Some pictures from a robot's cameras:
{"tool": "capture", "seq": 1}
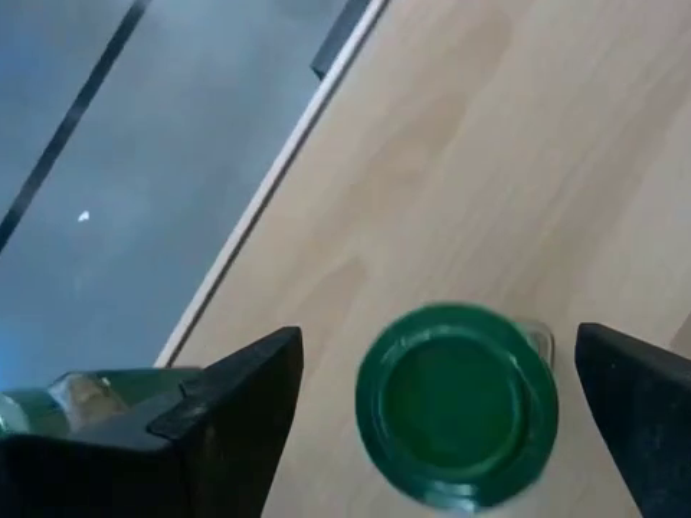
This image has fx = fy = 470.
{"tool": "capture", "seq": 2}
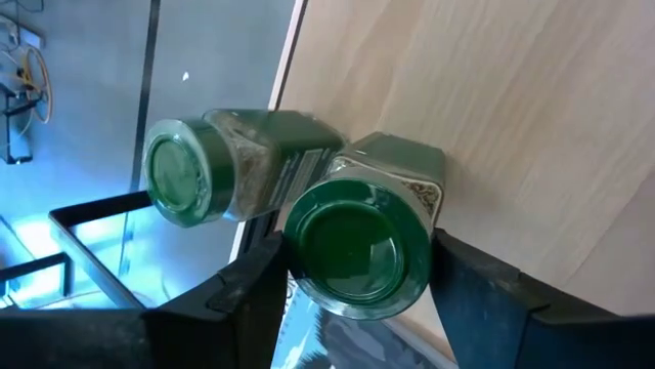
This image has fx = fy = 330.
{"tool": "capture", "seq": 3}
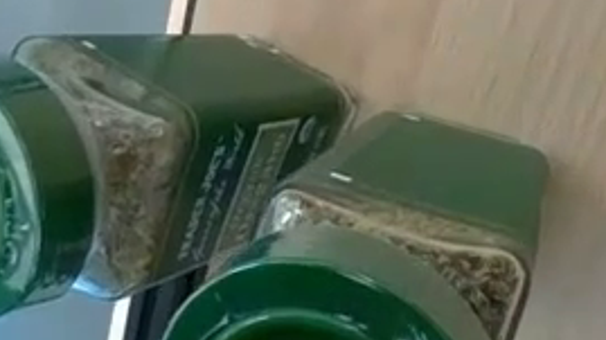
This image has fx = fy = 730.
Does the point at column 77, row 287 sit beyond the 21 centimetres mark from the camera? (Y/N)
N
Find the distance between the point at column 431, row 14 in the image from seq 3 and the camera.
18.2 centimetres
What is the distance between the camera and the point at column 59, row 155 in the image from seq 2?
224.4 centimetres
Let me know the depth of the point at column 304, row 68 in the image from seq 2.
20.5 centimetres
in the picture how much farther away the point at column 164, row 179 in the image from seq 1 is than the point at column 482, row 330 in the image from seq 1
135.5 centimetres
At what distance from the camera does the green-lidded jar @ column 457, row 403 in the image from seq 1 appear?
9.5 centimetres
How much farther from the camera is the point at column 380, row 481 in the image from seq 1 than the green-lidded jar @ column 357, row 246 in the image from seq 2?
11.2 centimetres
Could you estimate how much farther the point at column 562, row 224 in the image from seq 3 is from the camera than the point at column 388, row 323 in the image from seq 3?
9.0 centimetres
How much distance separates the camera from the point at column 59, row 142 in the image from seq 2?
220.8 centimetres
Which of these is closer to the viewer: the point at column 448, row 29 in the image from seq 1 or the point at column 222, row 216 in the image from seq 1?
the point at column 448, row 29 in the image from seq 1
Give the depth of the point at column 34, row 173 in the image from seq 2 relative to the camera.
251.9 centimetres
